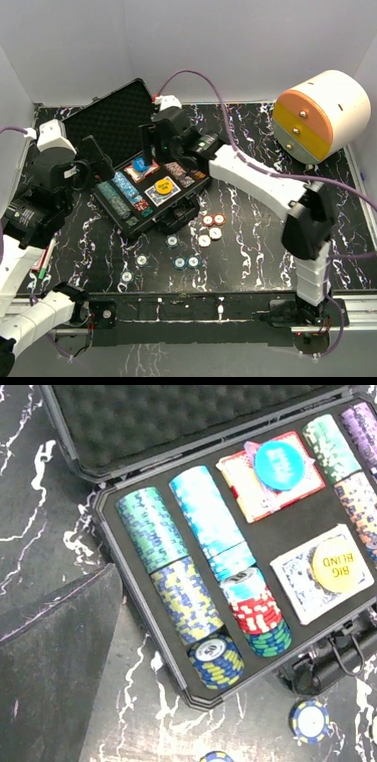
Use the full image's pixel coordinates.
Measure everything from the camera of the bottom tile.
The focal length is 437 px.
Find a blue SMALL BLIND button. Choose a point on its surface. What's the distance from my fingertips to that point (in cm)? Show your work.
Where the fingertips would meet: at (245, 577), depth ≈ 14.9 cm
Blue SMALL BLIND button: at (284, 463), depth ≈ 41.1 cm
Forward = object depth − fingertip depth = 41.1 − 14.9 = 26.2 cm
Right of the fingertips ≈ 3.2 cm
Down from the fingertips ≈ -7.5 cm
Distance = √(forward² + right² + down²) = √(26.2² + 3.2² + (-7.5)²) = 27.4 cm
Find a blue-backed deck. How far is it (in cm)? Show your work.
Location: (299, 576)
Edges: (306, 542), (339, 603)
Apparent size = √((339 − 306)² + (603 − 542)²) = 69 px
True size ≈ 6.6 cm
Depth = focal length × true size / apparent size = 437 × 6.6 / 69 = 41.8 cm
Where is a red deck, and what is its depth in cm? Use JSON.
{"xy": [243, 486], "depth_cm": 40.9}
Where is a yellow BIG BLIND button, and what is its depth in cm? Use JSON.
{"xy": [337, 563], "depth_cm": 40.5}
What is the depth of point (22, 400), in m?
0.421
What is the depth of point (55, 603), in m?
0.105
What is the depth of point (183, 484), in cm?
38.8
